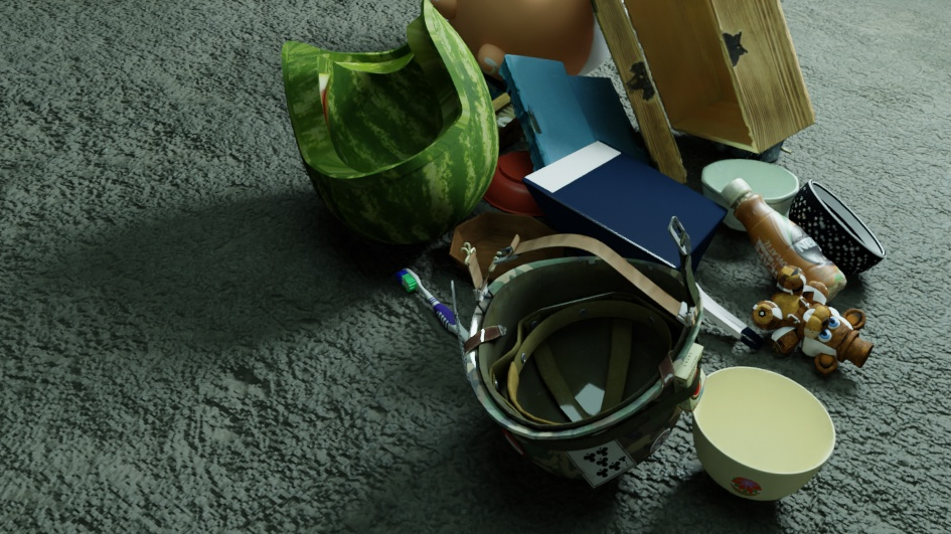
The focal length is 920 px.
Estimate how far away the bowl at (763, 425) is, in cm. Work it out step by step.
Endpoints: (692, 433), (835, 433)
True span ≈ 12.1 cm
Span in the image = 835 - 692 = 143 px
Distance from the camera = focal length * true span / span in the image = 920 * 12.1 / 143 = 77.8 cm
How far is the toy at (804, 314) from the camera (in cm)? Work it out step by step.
Endpoints: (766, 299), (863, 366)
True span ≈ 12.0 cm
Span in the image = sqrt((863 - 766)^2 + (366 - 299)^2) = 118 px
Distance from the camera = focal length * true span / span in the image = 920 * 12.0 / 118 = 93.6 cm
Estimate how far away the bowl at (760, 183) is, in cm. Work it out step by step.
Endpoints: (701, 188), (799, 188)
True span ≈ 12.0 cm
Span in the image = 799 - 701 = 98 px
Distance from the camera = focal length * true span / span in the image = 920 * 12.0 / 98 = 112.7 cm
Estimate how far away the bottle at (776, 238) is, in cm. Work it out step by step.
Endpoints: (723, 188), (833, 297)
True span ≈ 17.3 cm
Span in the image = sqrt((833 - 723)^2 + (297 - 188)^2) = 155 px
Distance from the camera = focal length * true span / span in the image = 920 * 17.3 / 155 = 102.7 cm
